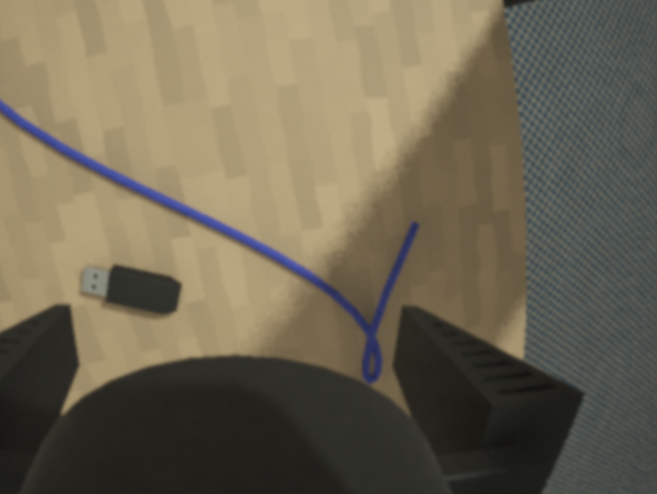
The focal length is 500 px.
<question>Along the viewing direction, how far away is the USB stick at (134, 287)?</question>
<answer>I'd say 202 millimeters.</answer>
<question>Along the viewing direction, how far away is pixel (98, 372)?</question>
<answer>I'd say 220 millimeters.</answer>
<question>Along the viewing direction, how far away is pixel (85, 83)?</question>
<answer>I'd say 183 millimeters.</answer>
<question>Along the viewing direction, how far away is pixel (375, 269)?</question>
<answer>I'd say 231 millimeters.</answer>
